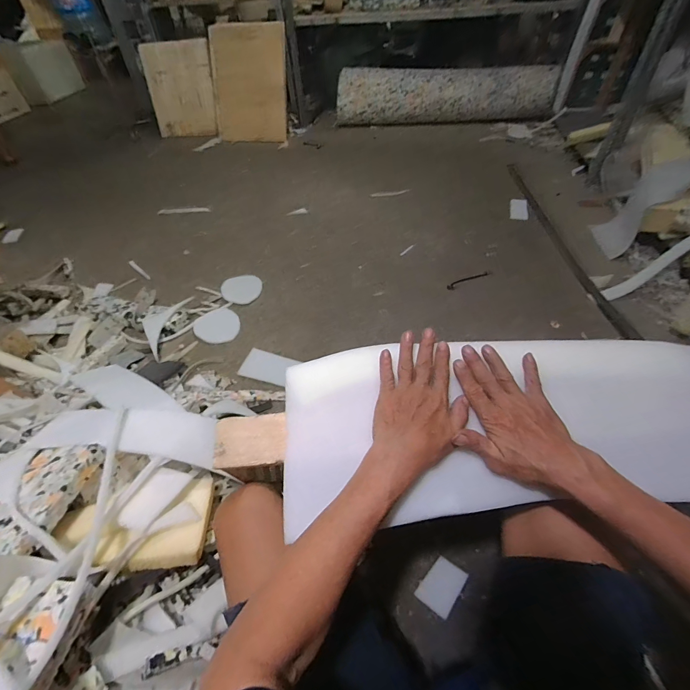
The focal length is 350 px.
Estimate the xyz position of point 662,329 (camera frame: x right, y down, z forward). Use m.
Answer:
(1.018, -0.049, 1.123)

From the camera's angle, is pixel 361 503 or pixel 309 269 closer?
pixel 361 503

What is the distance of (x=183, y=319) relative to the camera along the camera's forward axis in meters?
1.238

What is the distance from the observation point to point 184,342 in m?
1.194

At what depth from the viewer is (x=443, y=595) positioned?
0.683m

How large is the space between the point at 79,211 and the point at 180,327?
138.1cm

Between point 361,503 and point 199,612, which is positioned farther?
point 199,612

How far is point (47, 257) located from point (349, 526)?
1935 millimetres

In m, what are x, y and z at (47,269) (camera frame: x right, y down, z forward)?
(-1.284, -0.327, 1.509)

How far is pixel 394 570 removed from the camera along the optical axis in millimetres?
716

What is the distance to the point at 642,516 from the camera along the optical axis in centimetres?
32.3

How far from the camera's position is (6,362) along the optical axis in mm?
992

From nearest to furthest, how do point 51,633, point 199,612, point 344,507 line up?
point 344,507, point 51,633, point 199,612

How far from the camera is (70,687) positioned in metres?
0.484

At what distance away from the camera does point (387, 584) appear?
69.8 centimetres

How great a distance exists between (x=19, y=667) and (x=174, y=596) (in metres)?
0.254

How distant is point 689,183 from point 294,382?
1503mm

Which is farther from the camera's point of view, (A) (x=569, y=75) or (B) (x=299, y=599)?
(A) (x=569, y=75)

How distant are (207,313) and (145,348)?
23.3 cm

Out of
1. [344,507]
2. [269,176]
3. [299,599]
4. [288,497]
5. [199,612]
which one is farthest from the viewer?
[269,176]

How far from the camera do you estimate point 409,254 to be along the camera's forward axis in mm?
1472

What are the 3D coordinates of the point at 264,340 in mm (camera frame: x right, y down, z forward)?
(-274, -16, 1185)

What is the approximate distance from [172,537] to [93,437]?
0.257 meters
